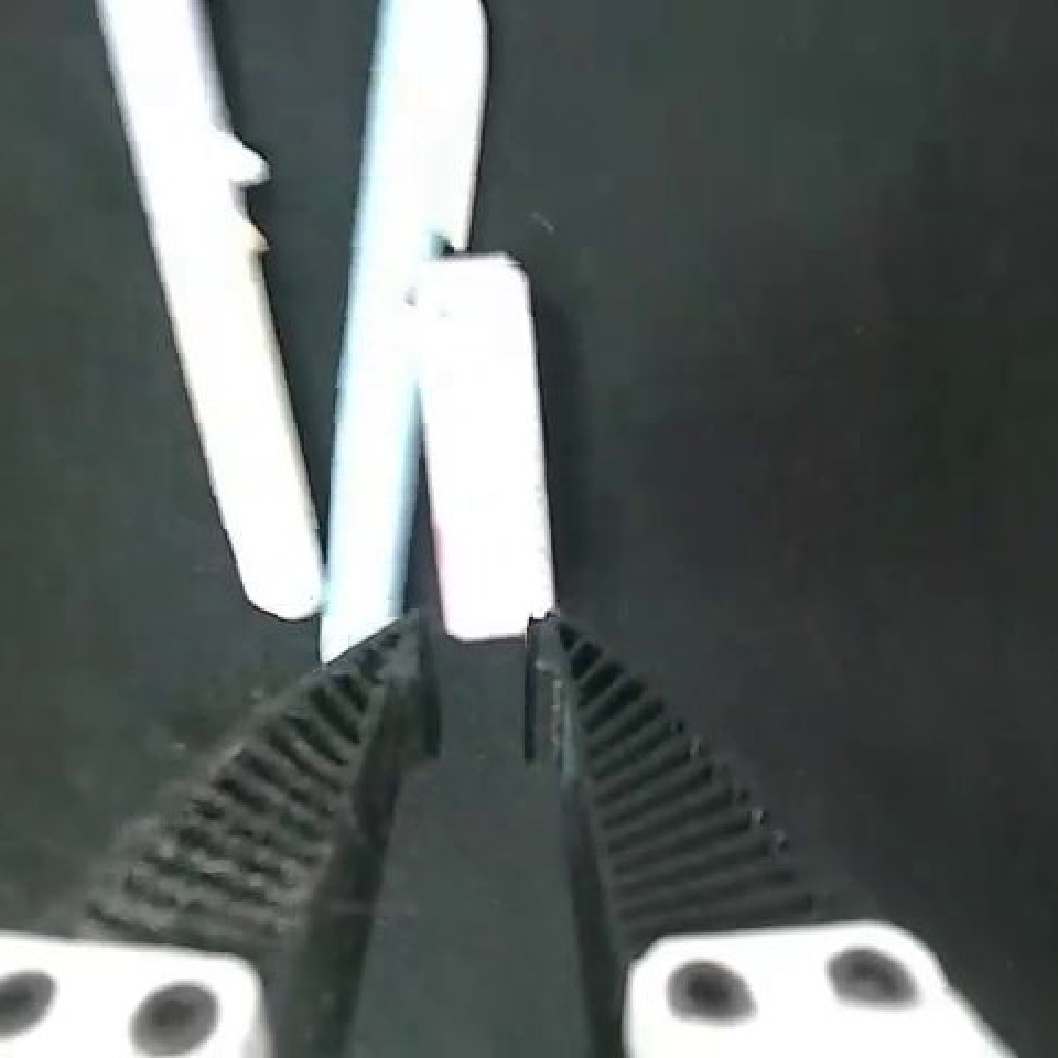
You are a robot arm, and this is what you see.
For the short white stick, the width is 1.8cm.
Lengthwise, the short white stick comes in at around 6.0cm.
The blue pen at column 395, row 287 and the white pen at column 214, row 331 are 3.1cm apart.
